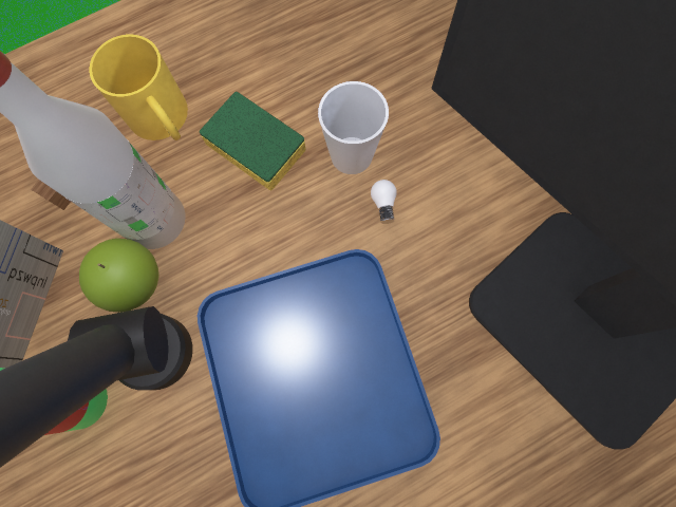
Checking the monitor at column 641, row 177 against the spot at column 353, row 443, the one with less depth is the monitor at column 641, row 177.
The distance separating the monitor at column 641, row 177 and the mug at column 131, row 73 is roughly 0.550 m.
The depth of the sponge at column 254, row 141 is 0.572 m.
